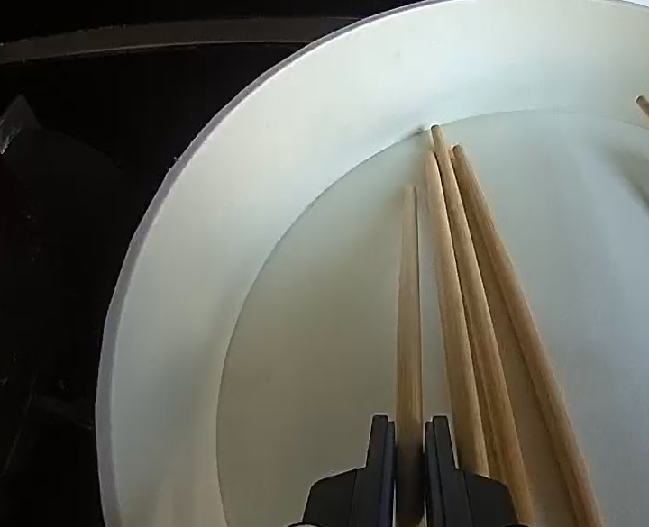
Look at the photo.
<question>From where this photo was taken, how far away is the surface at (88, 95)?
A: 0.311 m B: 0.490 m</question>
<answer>A: 0.311 m</answer>
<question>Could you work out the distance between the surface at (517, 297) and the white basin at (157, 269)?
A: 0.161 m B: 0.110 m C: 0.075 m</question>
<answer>B: 0.110 m</answer>
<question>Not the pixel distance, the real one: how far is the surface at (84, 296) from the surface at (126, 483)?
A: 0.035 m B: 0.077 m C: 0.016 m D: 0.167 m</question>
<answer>B: 0.077 m</answer>
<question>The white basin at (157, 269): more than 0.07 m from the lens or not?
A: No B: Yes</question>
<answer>B: Yes</answer>
